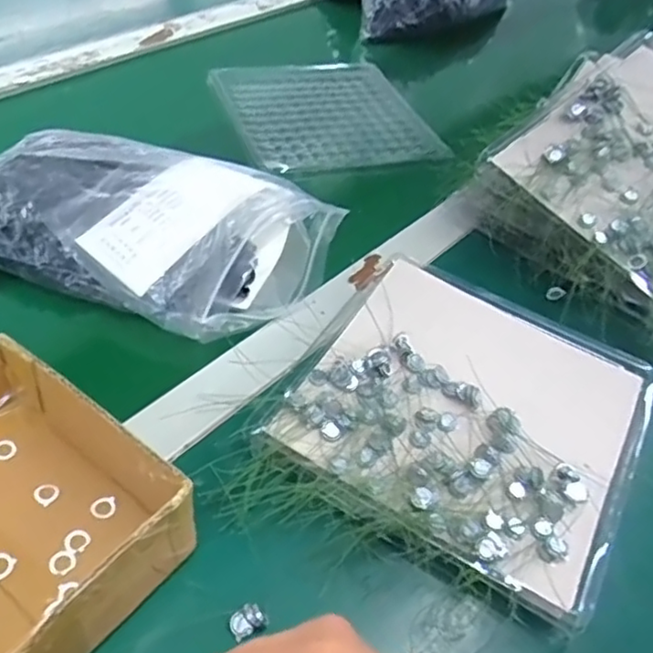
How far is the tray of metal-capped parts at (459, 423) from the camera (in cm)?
40.9
